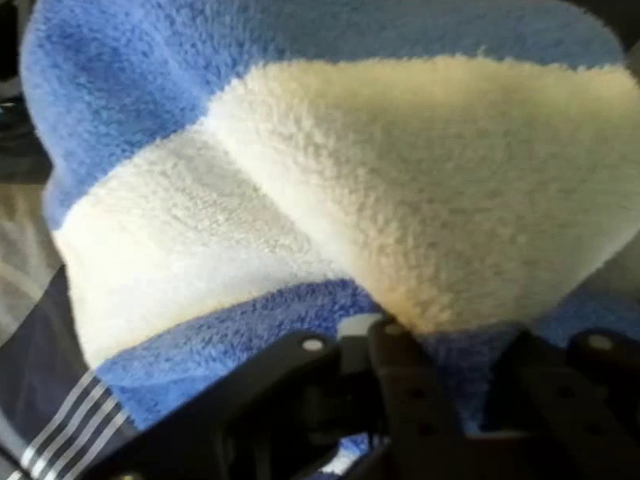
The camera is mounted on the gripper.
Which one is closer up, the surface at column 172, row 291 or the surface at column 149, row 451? The closer one is the surface at column 149, row 451.
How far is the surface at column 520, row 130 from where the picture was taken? Roughly 12.0cm.
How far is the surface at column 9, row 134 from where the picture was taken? Around 29.7cm.
